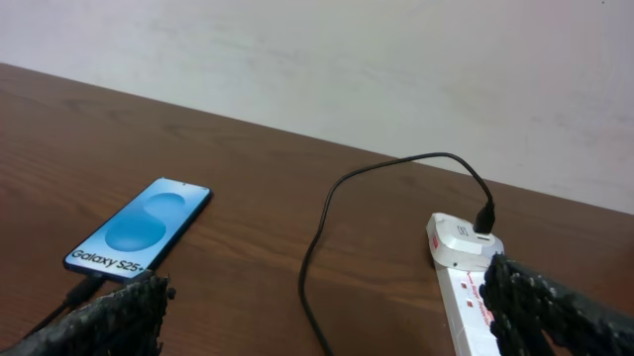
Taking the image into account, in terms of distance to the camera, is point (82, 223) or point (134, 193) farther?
point (134, 193)

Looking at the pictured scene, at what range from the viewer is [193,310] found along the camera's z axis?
0.275 m

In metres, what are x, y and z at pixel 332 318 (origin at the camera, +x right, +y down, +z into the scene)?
(0.017, 0.130, 0.292)

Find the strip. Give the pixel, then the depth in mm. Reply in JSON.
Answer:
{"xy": [467, 291], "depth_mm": 315}

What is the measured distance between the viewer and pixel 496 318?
0.088 metres

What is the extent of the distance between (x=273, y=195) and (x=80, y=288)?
23.6cm

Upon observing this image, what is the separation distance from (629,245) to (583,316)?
24.76 inches

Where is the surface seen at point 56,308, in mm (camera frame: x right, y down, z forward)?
(-206, 105, 255)

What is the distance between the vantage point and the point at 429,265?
0.378 m

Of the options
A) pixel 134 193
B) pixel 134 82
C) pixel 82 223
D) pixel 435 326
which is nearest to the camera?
pixel 435 326

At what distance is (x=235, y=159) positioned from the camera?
509 mm

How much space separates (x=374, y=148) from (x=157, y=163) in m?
0.383

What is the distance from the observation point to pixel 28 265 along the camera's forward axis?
0.283m

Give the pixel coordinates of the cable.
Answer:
(313, 251)

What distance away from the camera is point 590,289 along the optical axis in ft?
1.283

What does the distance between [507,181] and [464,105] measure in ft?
0.592

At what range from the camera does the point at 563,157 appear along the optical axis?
1.883 ft

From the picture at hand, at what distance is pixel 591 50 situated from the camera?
494 mm

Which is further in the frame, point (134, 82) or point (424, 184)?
point (134, 82)
